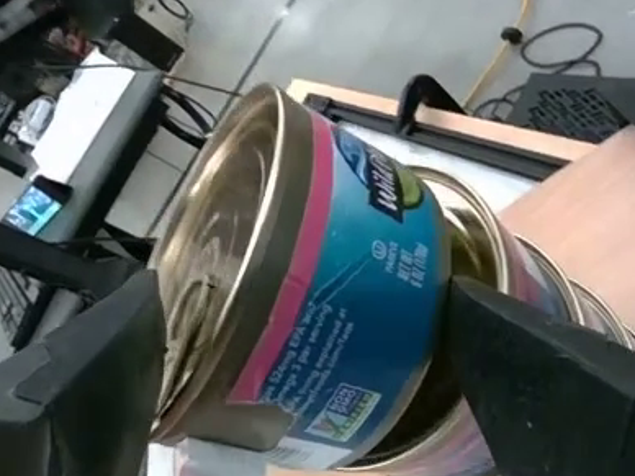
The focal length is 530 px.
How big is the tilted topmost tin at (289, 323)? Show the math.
Real size ≈ 6.8 cm
Opposite edges: (269, 448), (324, 117)
Size in the image = sqrt((324 - 269)^2 + (448 - 117)^2) = 336 px
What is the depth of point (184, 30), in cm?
424.5
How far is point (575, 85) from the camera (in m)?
0.80
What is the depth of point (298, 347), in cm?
9.5
